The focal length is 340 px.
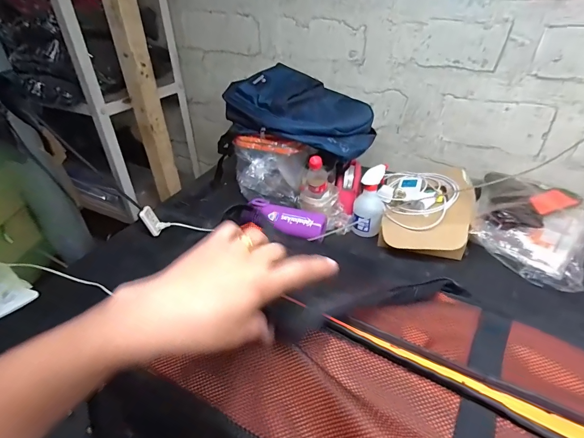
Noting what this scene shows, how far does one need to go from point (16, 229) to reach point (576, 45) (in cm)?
168.0

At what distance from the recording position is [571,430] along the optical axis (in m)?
0.251

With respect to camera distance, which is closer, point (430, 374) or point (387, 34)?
point (430, 374)

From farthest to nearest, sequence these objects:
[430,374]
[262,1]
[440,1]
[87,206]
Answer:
[87,206] → [262,1] → [440,1] → [430,374]

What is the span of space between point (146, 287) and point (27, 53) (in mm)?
1341

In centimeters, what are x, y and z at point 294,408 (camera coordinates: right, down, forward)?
(0.2, 15.2, 27.0)

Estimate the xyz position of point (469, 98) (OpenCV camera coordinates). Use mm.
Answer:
(543, -367, 1030)

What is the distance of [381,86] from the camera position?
112.3cm

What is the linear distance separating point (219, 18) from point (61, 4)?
0.521 metres

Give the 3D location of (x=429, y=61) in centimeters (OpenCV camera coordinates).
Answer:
(41.4, -47.8, 102.0)

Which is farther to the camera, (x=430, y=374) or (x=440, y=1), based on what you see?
(x=440, y=1)

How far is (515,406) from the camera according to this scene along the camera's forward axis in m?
0.264

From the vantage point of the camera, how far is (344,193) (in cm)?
92.1

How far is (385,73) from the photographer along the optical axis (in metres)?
1.094

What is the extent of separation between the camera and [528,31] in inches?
34.90

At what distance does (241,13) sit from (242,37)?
7.9 centimetres

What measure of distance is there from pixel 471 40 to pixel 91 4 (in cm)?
112.7

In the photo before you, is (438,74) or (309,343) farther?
(438,74)

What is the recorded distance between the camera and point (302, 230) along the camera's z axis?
0.865 m

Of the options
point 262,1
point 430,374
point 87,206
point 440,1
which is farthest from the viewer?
point 87,206

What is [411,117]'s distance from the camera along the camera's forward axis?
1129mm

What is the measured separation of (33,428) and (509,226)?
90.0cm

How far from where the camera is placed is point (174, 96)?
1.439m
